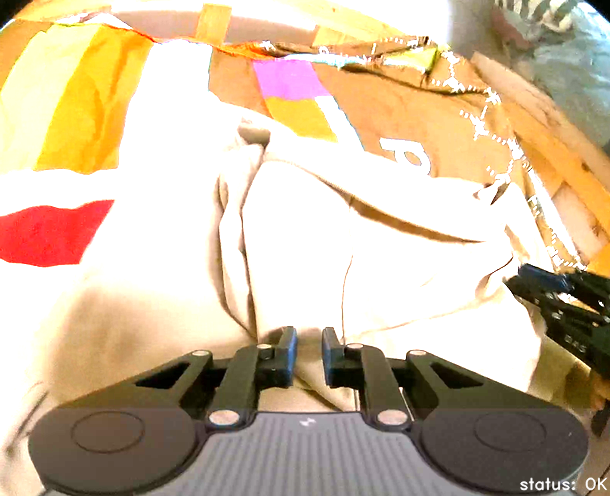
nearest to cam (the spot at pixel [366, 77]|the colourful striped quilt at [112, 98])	the colourful striped quilt at [112, 98]
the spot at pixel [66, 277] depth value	0.13 metres
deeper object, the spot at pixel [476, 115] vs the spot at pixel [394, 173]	the spot at pixel [476, 115]
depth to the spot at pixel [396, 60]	0.39 metres
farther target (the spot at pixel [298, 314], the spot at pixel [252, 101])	the spot at pixel [252, 101]
